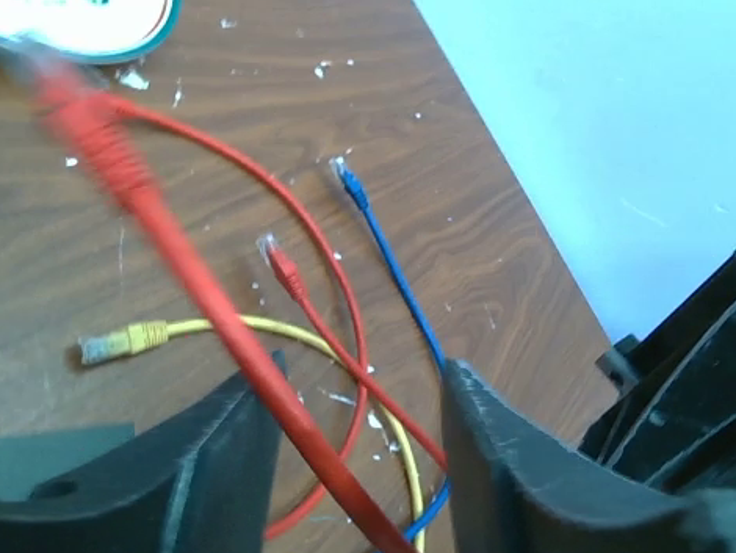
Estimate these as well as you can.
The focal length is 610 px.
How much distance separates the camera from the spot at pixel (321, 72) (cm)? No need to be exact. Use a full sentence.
From the lens, the spot at pixel (321, 72) is about 52 centimetres away.
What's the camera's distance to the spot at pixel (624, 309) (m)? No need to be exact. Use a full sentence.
In camera coordinates, the spot at pixel (624, 309) has a depth of 0.77 metres.
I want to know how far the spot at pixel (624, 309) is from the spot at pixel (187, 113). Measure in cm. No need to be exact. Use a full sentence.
Between the spot at pixel (624, 309) and the spot at pixel (187, 113), the distance is 60 centimetres.
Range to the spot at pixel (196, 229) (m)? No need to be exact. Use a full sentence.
The distance between the lens and the spot at pixel (196, 229) is 0.36 metres.
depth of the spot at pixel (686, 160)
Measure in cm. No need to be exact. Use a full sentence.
The distance from the camera to the spot at pixel (686, 160) is 68 centimetres.
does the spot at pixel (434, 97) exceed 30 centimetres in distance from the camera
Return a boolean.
True
